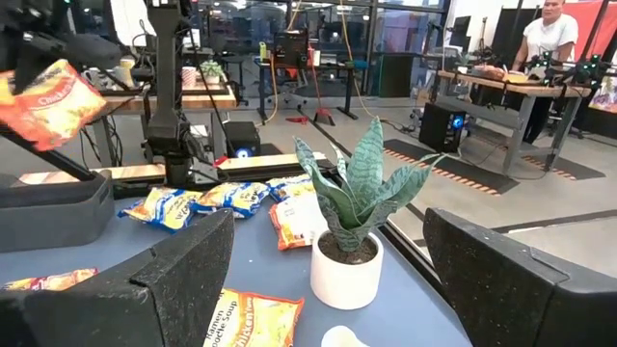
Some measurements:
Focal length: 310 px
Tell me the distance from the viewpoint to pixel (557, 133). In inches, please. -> 111.1
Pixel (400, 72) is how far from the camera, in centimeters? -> 500.1
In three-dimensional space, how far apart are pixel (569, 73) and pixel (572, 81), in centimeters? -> 7.0
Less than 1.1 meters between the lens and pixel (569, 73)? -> No
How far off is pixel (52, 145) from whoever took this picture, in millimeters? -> 446
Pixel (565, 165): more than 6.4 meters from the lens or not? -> No
